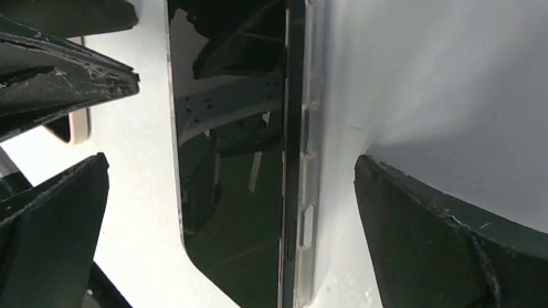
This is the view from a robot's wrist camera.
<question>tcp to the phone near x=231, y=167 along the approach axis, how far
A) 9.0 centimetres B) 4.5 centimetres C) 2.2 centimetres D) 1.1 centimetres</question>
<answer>D)</answer>
